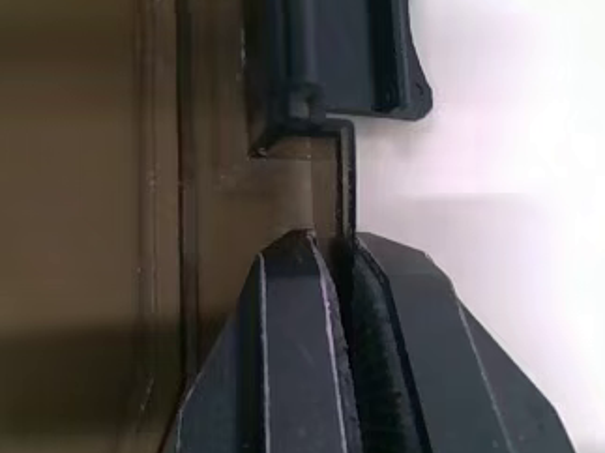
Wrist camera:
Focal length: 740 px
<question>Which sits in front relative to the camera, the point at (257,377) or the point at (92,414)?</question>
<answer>Out of the point at (257,377) and the point at (92,414), closest to the camera is the point at (257,377).</answer>
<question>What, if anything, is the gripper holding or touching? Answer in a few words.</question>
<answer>It seems to be gripping a thin dark edge or strip.</answer>
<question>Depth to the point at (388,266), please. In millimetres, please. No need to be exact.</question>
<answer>The camera is separated from the point at (388,266) by 83 millimetres.</answer>
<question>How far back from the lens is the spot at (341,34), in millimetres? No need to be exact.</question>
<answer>The z-distance from the camera to the spot at (341,34) is 106 millimetres.</answer>
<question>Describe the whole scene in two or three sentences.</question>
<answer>Two dark, angular gripper fingers reach up from the bottom of the photo, close together around a thin dark edge. A brown surface with vertical ridges fills the left side, and a bright white area fills the right. A black fitting is at the top, near where the brown and white areas meet.</answer>
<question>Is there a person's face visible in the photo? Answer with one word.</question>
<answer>No</answer>
